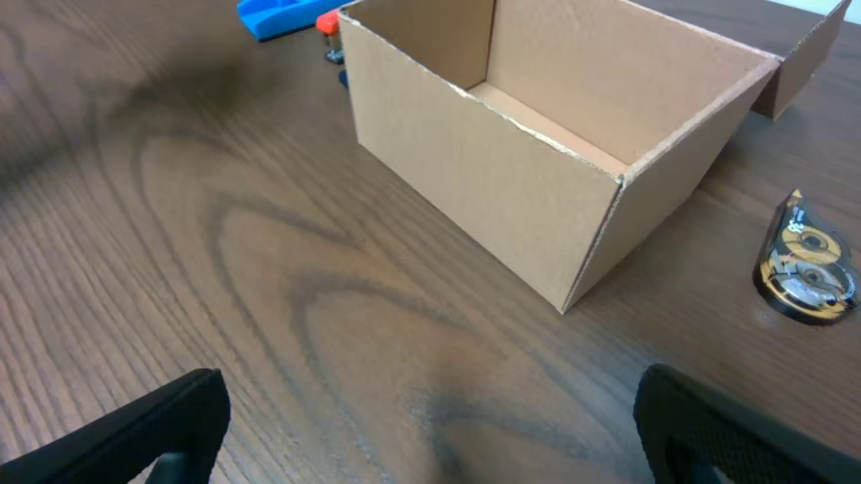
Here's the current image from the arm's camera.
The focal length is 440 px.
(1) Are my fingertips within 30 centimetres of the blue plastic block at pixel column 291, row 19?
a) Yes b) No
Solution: b
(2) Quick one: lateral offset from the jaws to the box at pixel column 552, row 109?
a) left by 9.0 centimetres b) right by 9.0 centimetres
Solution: b
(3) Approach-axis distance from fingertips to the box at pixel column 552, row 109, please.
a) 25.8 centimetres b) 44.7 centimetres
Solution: a
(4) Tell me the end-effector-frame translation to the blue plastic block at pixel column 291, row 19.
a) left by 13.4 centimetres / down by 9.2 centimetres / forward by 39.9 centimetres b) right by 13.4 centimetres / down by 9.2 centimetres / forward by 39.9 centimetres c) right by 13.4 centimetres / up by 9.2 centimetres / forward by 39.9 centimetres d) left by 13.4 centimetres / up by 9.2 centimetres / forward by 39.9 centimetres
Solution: d
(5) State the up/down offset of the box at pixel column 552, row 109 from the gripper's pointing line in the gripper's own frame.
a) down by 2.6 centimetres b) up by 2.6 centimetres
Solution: b
